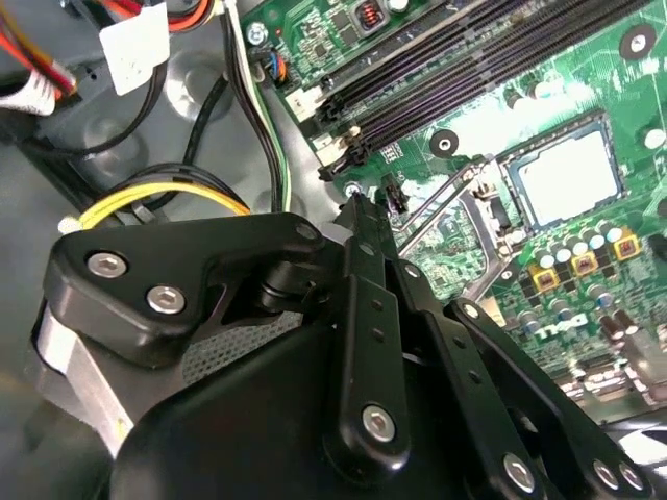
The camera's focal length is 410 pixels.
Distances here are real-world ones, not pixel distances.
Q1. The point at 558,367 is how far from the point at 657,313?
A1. 2.2 inches.

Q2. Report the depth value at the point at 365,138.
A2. 6.6 inches.

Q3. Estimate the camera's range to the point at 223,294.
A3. 3.8 inches.

